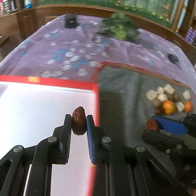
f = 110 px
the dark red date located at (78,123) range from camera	4.2 inches.
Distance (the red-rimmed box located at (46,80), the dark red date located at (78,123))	5.6 inches.
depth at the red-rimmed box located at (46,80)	8.1 inches.
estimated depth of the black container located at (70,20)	15.6 inches.
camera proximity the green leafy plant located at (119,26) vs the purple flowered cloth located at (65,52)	The purple flowered cloth.
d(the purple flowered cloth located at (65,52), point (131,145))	11.8 inches.
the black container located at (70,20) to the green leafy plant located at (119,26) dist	8.4 inches.
